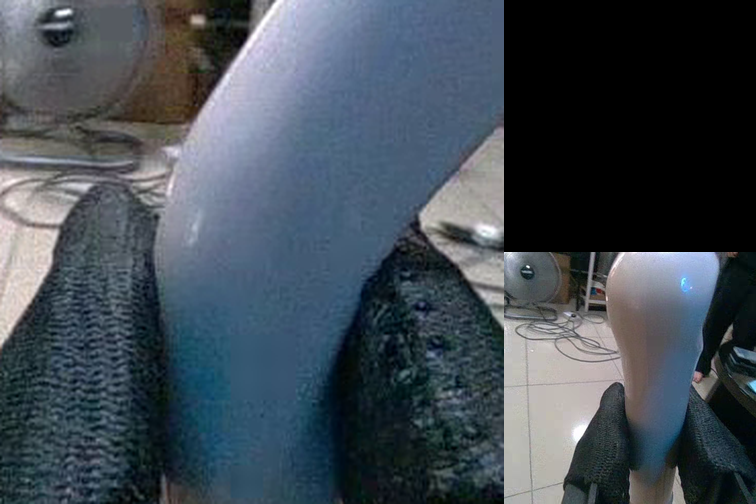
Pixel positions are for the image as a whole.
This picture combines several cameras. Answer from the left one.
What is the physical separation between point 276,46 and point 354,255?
2.0 cm

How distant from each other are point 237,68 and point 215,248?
1.8 cm

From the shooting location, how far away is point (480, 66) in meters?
0.070

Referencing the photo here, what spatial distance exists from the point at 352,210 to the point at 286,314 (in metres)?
0.011

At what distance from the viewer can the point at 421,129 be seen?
0.232ft

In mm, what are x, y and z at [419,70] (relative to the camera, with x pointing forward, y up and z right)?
(69, 15, 14)

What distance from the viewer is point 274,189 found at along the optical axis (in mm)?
73

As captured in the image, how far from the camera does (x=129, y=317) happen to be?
0.075m

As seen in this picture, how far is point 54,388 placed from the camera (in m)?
0.064

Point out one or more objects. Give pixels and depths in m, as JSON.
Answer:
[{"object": "pale upright dustpan handle", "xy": [390, 90], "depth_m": 0.070}]

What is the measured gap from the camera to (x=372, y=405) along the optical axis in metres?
0.073

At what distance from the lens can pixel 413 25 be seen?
68 mm

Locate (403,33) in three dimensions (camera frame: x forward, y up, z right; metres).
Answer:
(0.068, 0.018, 0.012)

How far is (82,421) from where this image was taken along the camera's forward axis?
0.062m

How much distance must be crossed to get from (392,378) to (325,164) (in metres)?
0.019
